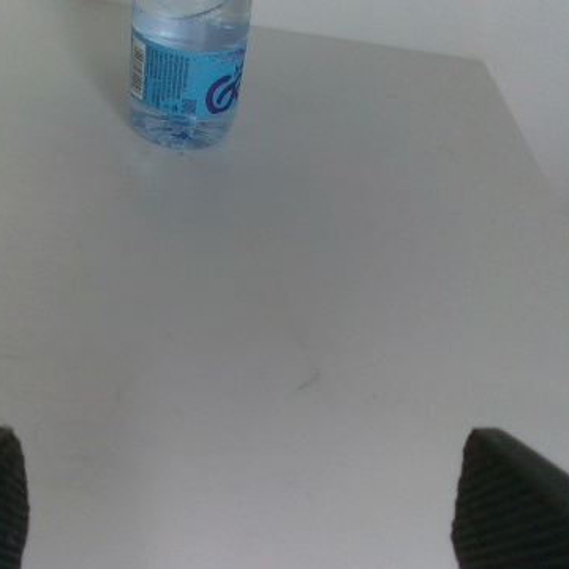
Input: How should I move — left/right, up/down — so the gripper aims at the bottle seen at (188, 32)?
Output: Left 1.7 cm and up 6.8 cm
